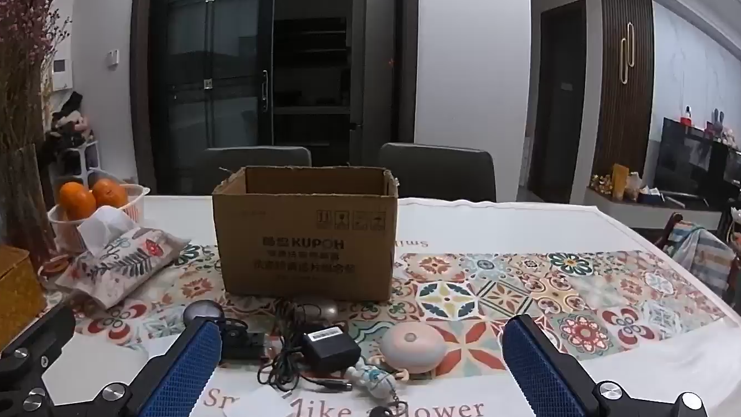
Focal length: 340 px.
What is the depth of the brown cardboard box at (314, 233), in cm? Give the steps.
Real size ~ 22.4 cm
Edges: (217, 233), (395, 233)
Size in the image = 395 - 217 = 178 px
Distance from the camera = focal length * real size / size in the image = 340 * 22.4 / 178 = 42.8 cm
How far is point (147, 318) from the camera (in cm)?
38.0
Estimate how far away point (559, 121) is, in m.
2.957
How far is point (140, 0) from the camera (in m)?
1.303
